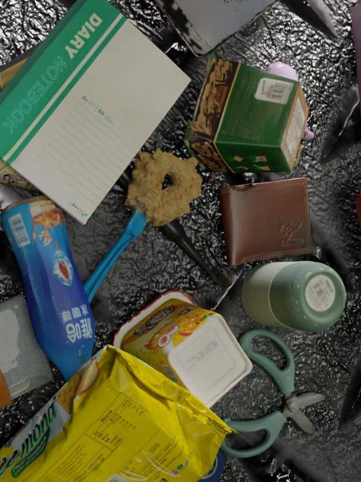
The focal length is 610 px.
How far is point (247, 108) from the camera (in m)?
0.647
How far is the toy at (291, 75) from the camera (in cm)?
78.8
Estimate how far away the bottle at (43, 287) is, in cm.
64.4
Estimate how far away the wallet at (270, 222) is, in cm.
77.5
